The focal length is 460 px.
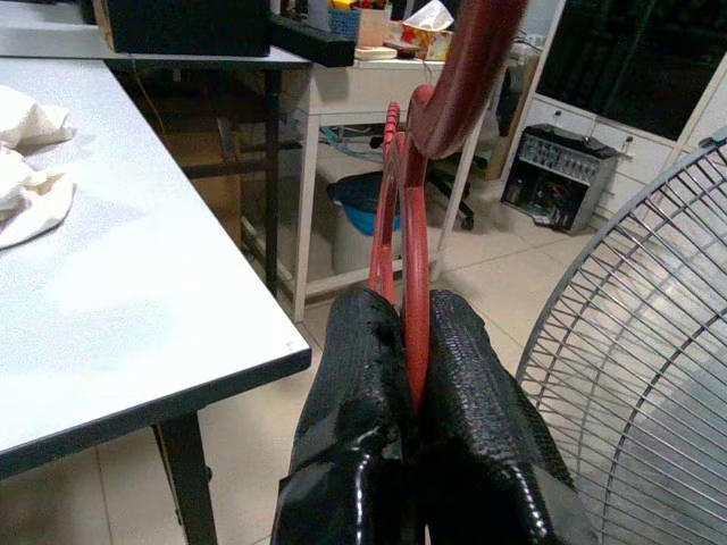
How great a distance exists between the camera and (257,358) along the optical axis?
259 mm

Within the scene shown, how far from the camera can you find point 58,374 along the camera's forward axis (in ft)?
0.757

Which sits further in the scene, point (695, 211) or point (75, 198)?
point (75, 198)

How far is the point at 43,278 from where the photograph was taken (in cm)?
28.7

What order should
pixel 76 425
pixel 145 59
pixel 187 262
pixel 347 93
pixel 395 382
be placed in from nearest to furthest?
pixel 395 382, pixel 76 425, pixel 187 262, pixel 145 59, pixel 347 93

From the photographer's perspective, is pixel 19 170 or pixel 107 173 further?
pixel 107 173

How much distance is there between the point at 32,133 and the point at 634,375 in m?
0.547

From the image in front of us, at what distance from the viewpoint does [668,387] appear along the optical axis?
0.216m

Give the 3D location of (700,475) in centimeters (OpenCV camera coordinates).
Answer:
(15.2, 9.4, 20.5)

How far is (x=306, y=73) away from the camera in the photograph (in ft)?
3.300

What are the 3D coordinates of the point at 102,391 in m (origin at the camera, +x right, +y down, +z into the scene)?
(-0.128, 0.062, 0.226)

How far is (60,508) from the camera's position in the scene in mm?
879

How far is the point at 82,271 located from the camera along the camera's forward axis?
298 mm

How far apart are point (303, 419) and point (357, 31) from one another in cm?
115.0

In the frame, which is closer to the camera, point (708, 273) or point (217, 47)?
point (708, 273)

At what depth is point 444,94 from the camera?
2.43 inches

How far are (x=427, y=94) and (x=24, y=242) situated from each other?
1.120 feet

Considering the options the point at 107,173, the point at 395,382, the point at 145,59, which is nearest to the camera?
the point at 395,382

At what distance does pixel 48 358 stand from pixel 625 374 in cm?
29.6

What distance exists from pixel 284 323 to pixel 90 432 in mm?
115

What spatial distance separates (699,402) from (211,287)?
276 millimetres

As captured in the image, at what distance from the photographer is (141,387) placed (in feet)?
0.755

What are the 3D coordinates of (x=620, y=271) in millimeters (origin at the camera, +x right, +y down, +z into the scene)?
(139, 3, 244)
